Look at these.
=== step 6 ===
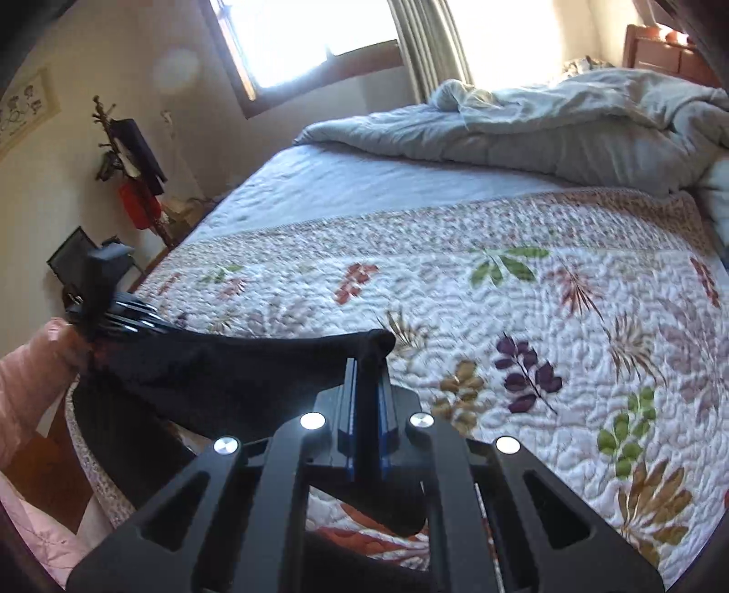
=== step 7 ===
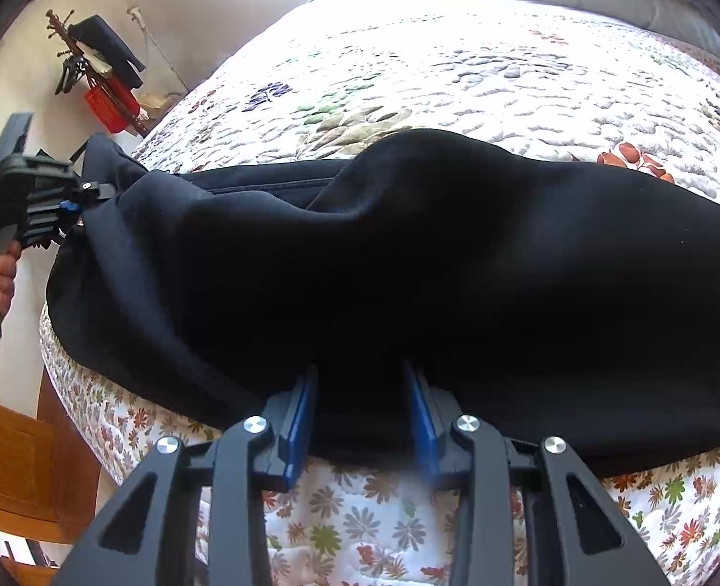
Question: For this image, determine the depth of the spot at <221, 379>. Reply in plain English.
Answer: Approximately 12.0 centimeters.

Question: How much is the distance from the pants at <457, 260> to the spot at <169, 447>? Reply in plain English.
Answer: Close to 10.6 centimeters.

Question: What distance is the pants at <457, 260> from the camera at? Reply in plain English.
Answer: Close to 9.7 centimeters.

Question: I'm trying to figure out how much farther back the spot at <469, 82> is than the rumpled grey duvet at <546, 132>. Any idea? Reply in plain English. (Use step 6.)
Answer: The spot at <469, 82> is 74.1 centimeters farther back.

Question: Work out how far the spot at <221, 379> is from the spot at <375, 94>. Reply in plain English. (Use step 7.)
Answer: Close to 24.1 centimeters.

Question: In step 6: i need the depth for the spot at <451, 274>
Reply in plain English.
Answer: The depth is 37.1 centimeters.

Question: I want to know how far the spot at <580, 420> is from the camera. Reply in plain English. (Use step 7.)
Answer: It's roughly 7.6 centimeters from the lens.

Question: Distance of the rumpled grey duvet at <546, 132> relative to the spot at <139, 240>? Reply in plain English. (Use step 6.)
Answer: Somewhere around 260.0 centimeters.

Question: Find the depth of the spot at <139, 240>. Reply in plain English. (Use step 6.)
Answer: Estimated at 170.8 centimeters.

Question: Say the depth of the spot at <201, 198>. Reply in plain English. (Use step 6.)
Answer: Close to 234.3 centimeters.

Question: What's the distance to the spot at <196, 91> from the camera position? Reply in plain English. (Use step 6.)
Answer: 157.8 centimeters, roughly.

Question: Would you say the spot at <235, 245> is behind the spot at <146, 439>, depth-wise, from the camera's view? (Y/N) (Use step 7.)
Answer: N.

